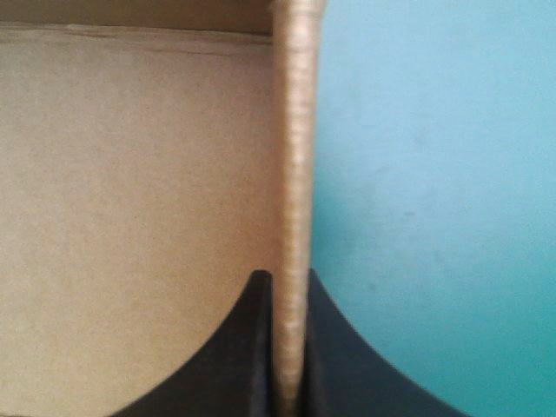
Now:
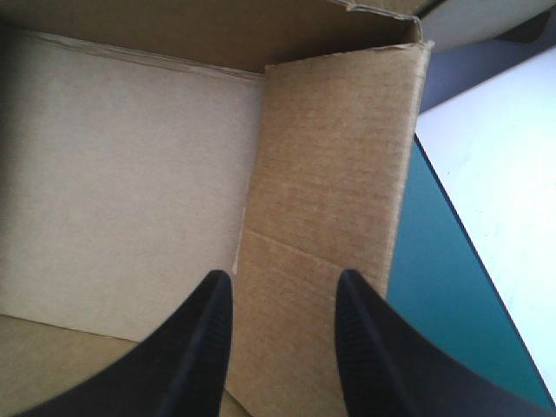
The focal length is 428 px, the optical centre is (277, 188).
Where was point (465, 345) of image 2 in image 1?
out of view
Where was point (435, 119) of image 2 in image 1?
out of view
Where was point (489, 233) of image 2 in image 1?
out of view
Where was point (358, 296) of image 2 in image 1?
on the gripper
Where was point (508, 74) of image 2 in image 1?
out of view
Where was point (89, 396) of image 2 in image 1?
on the gripper
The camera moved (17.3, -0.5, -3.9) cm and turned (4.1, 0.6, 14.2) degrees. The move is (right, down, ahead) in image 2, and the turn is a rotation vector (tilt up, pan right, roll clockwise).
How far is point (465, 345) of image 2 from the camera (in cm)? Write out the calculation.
In image 1: out of view, so can't triangulate
Depth by eye ≈ 27.0 cm
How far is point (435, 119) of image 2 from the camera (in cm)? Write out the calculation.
In image 1: out of view, so can't triangulate
Depth by eye ≈ 27.1 cm
